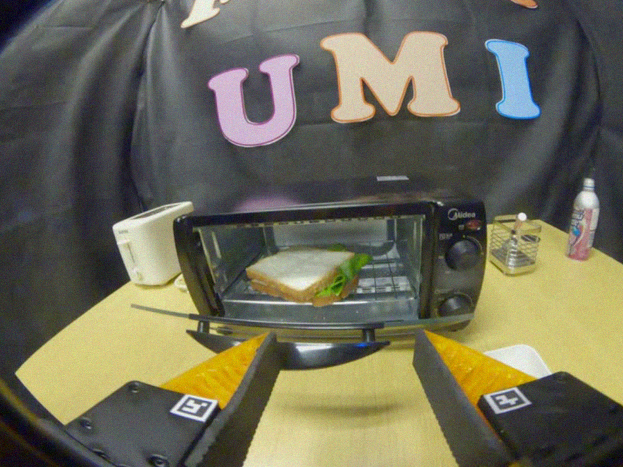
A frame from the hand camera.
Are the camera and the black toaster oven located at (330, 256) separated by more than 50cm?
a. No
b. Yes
a

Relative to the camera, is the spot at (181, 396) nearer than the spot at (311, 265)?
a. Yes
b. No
a

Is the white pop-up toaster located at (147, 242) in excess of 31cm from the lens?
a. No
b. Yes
b

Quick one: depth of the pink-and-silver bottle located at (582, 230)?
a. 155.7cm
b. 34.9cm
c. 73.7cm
b

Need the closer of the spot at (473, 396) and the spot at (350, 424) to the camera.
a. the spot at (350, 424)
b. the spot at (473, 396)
b

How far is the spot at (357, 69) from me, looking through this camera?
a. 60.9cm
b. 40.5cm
a

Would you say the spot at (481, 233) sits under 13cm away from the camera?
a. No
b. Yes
a

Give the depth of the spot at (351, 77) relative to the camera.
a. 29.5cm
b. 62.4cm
b

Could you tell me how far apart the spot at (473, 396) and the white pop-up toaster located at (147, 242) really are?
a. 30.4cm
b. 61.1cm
b

